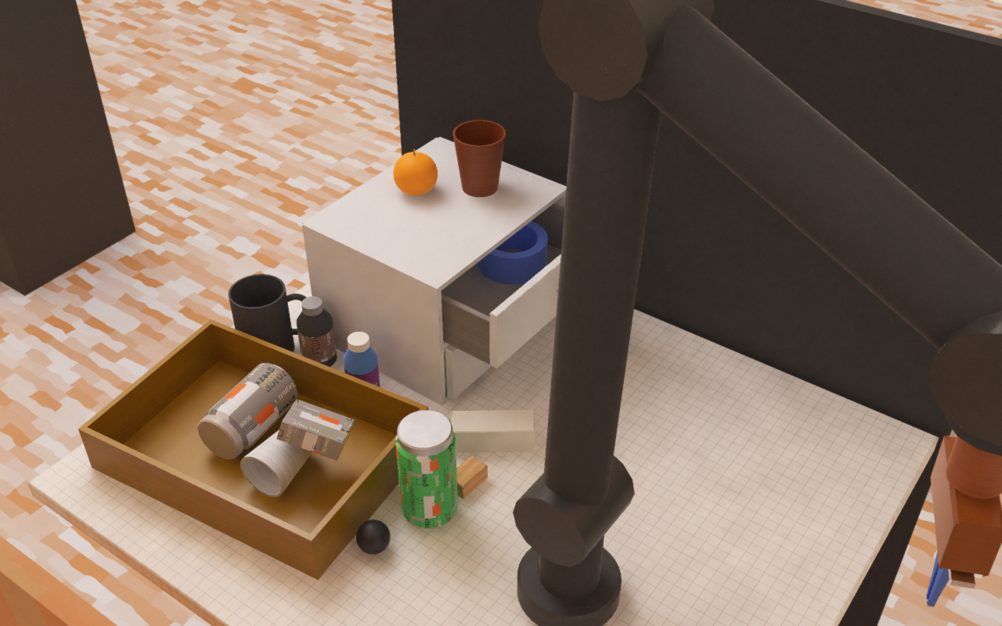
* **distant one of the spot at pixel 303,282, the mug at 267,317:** the spot at pixel 303,282
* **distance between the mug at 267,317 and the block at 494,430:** 0.38 metres
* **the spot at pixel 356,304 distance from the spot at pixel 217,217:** 2.17 metres
